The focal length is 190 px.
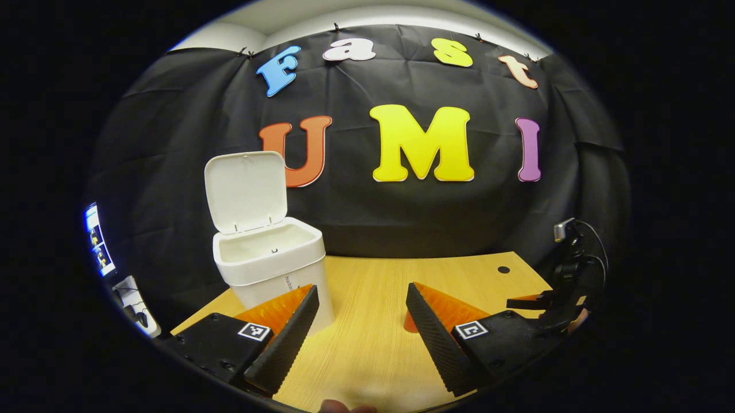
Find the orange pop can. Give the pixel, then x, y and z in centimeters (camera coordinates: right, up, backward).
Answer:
(407,324), at (10.1, -31.3, -36.2)

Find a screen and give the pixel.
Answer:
(95, 241)

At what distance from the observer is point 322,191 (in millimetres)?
668

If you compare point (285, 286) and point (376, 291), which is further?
point (376, 291)

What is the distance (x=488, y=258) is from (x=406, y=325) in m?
0.499

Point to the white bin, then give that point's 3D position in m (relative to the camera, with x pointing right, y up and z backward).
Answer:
(270,269), at (-0.157, -0.108, -0.256)

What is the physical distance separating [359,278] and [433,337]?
22.45 inches

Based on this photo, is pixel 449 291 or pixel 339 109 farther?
pixel 339 109

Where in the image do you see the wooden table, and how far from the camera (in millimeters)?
(367, 344), 327 millimeters

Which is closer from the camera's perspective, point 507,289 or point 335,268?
point 507,289

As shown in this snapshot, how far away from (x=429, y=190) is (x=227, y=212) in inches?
23.63

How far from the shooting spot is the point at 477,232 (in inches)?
24.35

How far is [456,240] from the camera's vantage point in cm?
64.2

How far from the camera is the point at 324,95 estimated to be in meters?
0.590

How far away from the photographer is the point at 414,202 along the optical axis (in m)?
0.618

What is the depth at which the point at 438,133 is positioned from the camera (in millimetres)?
541

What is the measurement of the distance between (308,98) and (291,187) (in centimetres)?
43.9

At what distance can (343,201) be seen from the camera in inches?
26.17

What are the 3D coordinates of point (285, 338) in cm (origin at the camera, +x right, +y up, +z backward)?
(-4.3, -7.6, -6.7)

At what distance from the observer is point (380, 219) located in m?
0.660

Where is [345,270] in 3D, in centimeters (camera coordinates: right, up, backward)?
(-7.8, -25.4, -66.2)
